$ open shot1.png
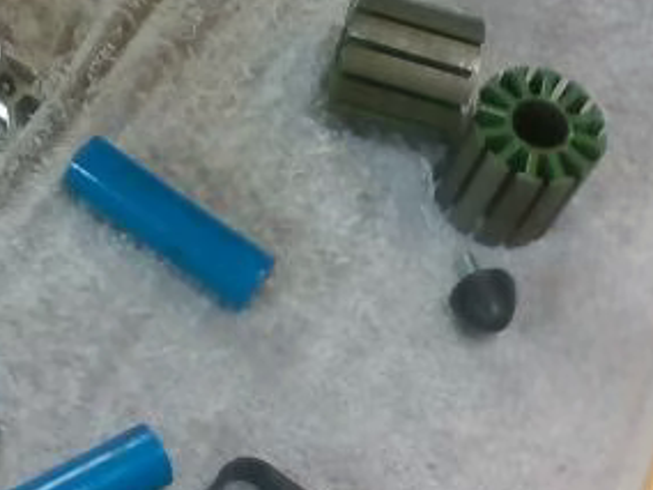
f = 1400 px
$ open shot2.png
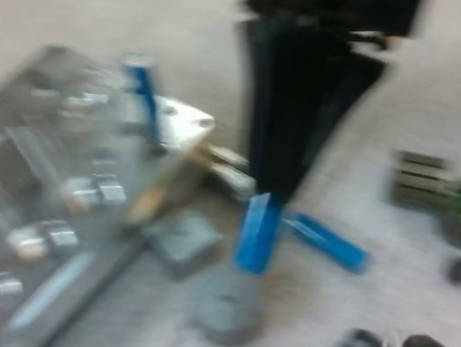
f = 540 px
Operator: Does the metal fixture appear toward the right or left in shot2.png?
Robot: left
